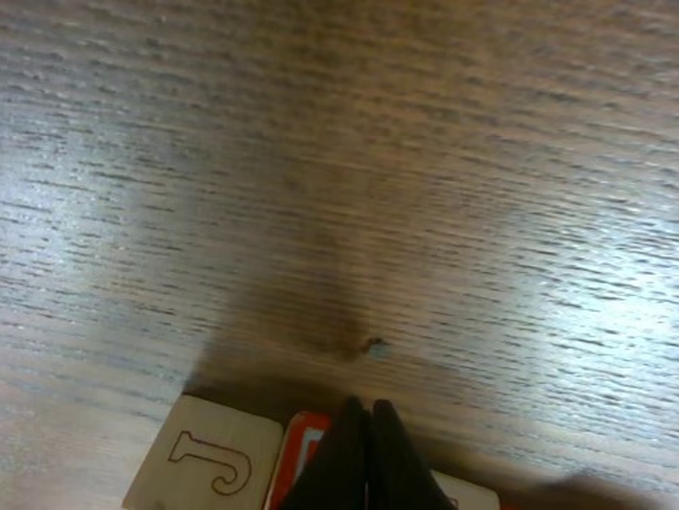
Input: How far away does the surface at [102, 366] sit from the point where this was shot?
Output: ~12.3 centimeters
Input: How far does the camera sit from the surface at [30, 395]?
Output: ~13.8 centimeters
Input: What's the depth to the surface at [300, 439]?
Output: ~11.4 centimeters
Input: How much distance separates the camera from the surface at [589, 53]?
Output: ~5.9 centimeters
Input: What is the distance between the camera and the surface at [181, 220]?
Output: ~8.8 centimeters
Input: I'd like the distance from the camera to the surface at [379, 255].
Output: ~8.5 centimeters
Input: If you stretched a string from the surface at [379, 255] straight to the surface at [181, 220], how long would it be?
Output: ~3.8 centimeters
Input: How long would a straight line from the surface at [280, 431] to the surface at [30, 395] be?
Output: ~7.7 centimeters
